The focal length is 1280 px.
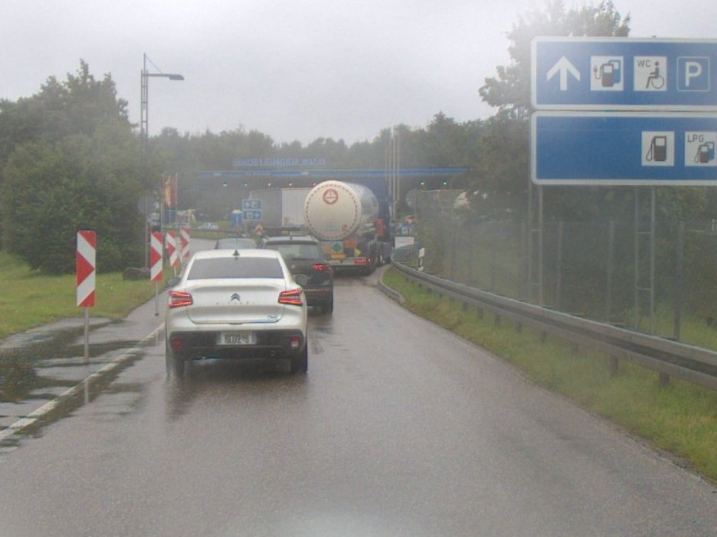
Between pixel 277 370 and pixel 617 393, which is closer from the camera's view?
pixel 617 393

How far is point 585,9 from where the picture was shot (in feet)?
148

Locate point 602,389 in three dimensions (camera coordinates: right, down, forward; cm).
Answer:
(262, 124, 1389)

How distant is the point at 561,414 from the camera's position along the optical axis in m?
12.0

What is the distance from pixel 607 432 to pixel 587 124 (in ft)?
44.4

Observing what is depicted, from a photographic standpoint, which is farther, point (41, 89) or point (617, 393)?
point (41, 89)

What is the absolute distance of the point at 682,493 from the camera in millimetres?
8281

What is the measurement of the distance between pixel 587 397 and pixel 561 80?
1116cm

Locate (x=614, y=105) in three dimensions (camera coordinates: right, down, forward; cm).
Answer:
(469, -284, 2365)

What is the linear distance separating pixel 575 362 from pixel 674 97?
9339 millimetres

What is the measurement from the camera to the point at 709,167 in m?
23.7

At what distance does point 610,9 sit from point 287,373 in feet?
105

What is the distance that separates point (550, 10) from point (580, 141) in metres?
20.8

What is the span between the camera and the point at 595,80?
2363 cm

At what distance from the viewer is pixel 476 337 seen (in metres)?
21.5

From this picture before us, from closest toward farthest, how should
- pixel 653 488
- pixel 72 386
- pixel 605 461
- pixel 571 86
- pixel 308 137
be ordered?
pixel 653 488, pixel 605 461, pixel 72 386, pixel 571 86, pixel 308 137

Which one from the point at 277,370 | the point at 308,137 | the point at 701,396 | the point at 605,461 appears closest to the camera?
the point at 605,461

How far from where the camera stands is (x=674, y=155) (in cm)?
2370

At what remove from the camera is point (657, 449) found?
33.2 feet

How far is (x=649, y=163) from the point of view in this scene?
933 inches

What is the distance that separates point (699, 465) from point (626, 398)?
3392 millimetres

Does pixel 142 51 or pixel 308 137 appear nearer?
pixel 142 51

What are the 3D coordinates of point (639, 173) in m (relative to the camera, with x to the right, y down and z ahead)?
(5.15, -1.67, 23.65)
